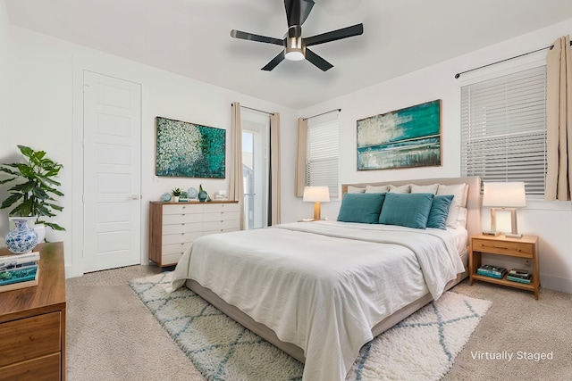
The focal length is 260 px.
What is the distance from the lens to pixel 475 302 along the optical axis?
2332mm

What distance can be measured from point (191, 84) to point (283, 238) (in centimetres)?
307

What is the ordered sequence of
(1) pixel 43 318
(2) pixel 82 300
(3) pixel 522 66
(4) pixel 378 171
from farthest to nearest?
(4) pixel 378 171
(3) pixel 522 66
(2) pixel 82 300
(1) pixel 43 318

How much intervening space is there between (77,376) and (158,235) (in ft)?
6.69

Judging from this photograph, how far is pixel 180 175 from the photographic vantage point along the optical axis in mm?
3922

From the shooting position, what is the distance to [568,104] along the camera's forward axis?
2512mm

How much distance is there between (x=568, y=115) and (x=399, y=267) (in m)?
2.39

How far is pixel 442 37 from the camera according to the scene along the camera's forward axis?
2.96 m

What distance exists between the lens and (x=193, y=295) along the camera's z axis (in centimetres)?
248

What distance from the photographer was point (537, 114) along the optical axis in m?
2.80

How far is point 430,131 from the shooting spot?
3.58 meters

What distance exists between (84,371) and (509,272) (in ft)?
11.9

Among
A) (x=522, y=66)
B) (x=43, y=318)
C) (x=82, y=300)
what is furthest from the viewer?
(x=522, y=66)

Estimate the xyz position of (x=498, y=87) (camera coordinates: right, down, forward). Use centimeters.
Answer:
(246, -119, 306)

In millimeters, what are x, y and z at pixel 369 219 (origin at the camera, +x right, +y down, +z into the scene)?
(1029, 363, 3244)

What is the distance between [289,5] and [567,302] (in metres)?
3.57

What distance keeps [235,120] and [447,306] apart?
12.6 feet

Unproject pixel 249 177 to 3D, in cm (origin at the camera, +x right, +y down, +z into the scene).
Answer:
(-70, -26, 507)

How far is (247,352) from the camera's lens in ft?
5.36

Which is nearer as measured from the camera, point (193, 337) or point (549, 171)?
point (193, 337)

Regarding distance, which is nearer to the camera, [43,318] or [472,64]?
[43,318]

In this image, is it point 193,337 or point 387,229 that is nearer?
point 193,337

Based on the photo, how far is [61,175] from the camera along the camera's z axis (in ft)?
9.93
